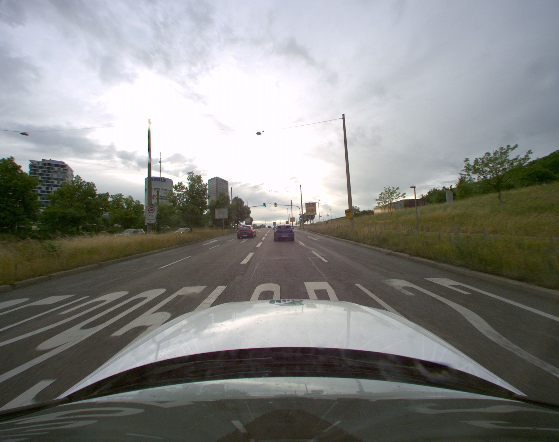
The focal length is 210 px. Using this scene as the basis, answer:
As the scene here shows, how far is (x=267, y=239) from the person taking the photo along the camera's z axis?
20487 millimetres

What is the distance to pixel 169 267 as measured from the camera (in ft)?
27.2

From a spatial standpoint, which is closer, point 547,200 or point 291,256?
point 291,256

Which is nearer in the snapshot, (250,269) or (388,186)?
(250,269)

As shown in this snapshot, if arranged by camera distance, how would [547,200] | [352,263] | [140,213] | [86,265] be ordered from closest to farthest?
[352,263]
[86,265]
[547,200]
[140,213]

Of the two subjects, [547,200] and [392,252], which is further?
[547,200]

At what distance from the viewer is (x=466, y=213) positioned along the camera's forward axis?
1865 centimetres

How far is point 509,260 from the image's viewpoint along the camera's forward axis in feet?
18.0

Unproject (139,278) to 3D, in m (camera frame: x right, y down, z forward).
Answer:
(-4.61, 1.84, 6.71)

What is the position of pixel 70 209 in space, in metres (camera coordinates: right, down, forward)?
(-32.04, -1.52, 31.46)

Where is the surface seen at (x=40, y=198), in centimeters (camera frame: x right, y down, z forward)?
(-3066, -265, 2640)

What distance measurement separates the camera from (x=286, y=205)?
54062mm

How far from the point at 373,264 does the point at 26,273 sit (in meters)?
11.8

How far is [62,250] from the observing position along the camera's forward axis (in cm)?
984

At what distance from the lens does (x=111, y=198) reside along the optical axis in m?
42.6

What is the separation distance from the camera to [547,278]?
14.4ft

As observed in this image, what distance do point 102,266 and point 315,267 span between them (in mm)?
9410

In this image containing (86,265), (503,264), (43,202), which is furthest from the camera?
(43,202)

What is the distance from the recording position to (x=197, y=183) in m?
26.6

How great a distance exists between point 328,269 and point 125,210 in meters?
49.9

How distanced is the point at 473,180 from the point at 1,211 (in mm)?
47458

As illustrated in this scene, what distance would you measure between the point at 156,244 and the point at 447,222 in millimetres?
21961

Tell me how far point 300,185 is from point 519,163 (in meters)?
46.6
